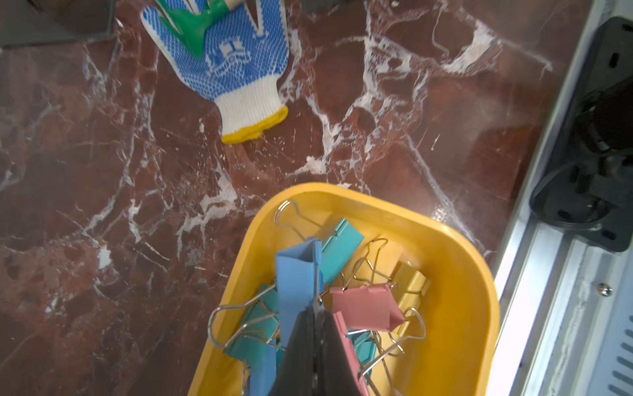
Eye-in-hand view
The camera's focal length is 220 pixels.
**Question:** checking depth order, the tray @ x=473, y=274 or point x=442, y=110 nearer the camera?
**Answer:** The tray @ x=473, y=274

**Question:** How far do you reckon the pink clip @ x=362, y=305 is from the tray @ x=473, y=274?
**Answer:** 74 mm

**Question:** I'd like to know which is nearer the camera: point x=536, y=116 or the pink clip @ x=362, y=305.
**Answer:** The pink clip @ x=362, y=305

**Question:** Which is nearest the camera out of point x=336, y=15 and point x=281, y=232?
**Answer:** Point x=281, y=232

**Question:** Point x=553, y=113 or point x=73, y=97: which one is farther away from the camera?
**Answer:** Point x=73, y=97

